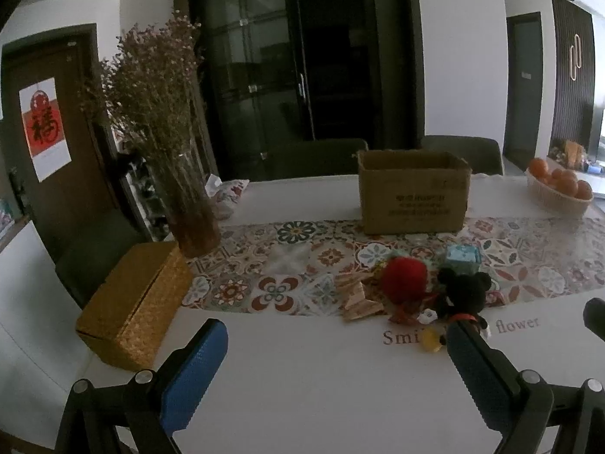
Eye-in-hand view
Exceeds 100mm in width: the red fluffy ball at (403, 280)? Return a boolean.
false

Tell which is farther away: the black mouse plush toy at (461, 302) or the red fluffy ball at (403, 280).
red fluffy ball

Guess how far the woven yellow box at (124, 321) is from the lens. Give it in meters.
0.303

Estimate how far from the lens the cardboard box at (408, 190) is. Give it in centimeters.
51.5

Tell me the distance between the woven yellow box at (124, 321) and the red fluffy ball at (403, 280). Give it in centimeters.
44.4

